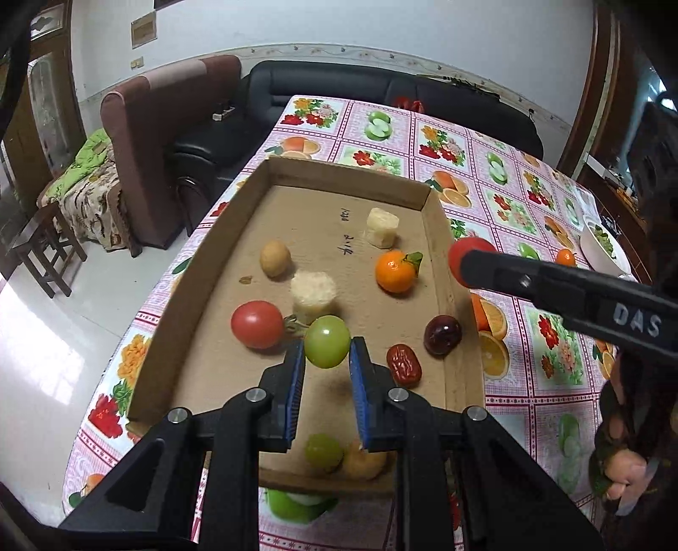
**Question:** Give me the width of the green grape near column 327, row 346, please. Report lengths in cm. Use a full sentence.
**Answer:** Side to side, the width of the green grape near column 327, row 346 is about 2.1 cm.

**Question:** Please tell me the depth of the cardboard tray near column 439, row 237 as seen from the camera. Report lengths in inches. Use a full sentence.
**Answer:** From the lens, the cardboard tray near column 439, row 237 is about 9.8 in away.

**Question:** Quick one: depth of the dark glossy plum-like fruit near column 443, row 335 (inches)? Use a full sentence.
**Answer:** From the lens, the dark glossy plum-like fruit near column 443, row 335 is about 6.8 in away.

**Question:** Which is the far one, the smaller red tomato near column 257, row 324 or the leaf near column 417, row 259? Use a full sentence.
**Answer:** In terms of distance to the camera, between the smaller red tomato near column 257, row 324 and the leaf near column 417, row 259 the larger belongs to the leaf.

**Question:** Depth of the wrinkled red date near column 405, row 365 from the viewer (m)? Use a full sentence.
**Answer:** Along the camera's viewing axis, the wrinkled red date near column 405, row 365 is 0.161 m out.

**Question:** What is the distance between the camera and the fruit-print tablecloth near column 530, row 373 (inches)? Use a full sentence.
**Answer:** The depth of the fruit-print tablecloth near column 530, row 373 is 7.0 in.

